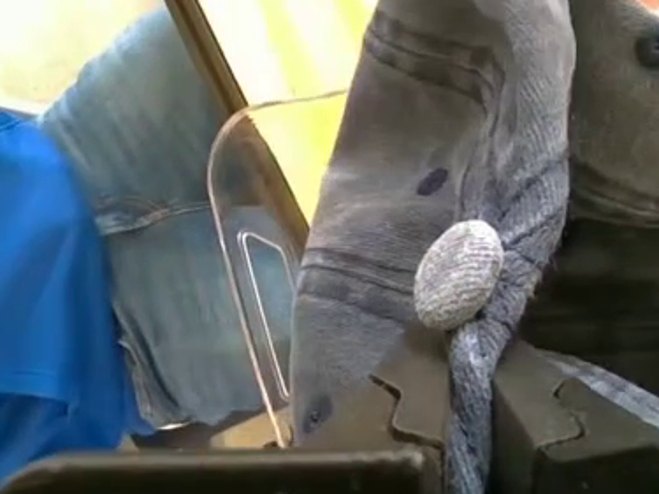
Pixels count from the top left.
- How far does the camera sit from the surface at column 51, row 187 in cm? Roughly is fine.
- 60 cm.
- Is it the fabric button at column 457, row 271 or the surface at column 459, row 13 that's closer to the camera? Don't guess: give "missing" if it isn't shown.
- The fabric button at column 457, row 271.
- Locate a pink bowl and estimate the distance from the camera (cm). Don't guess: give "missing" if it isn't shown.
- missing
